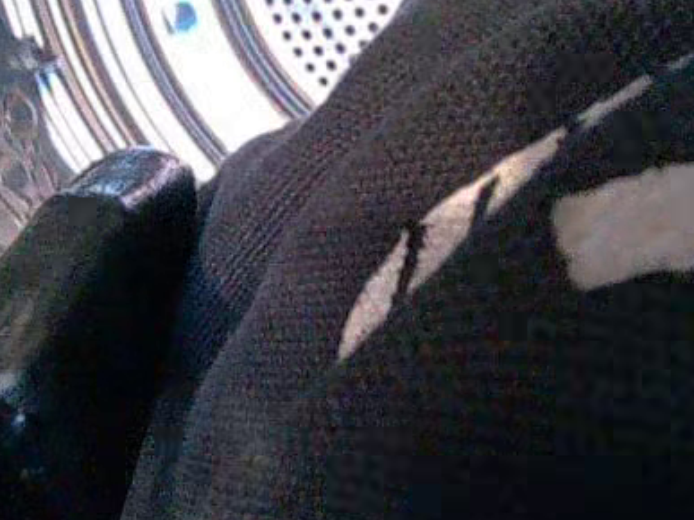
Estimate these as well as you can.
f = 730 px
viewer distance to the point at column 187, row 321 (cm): 7.6
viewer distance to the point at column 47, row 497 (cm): 6.2
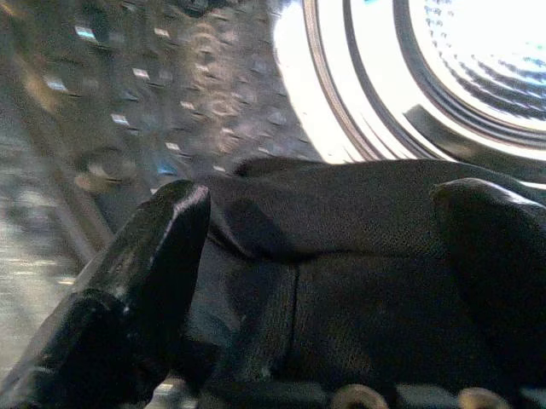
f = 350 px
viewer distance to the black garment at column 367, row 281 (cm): 10.1
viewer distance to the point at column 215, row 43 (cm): 33.4
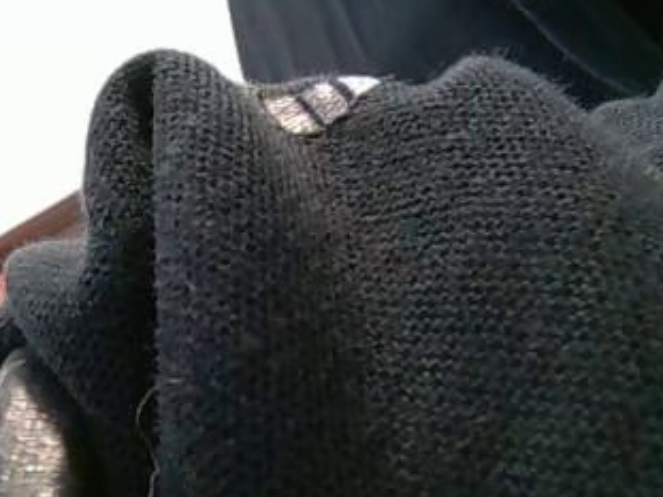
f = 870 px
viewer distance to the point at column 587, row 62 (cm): 38.5
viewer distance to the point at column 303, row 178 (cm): 6.8
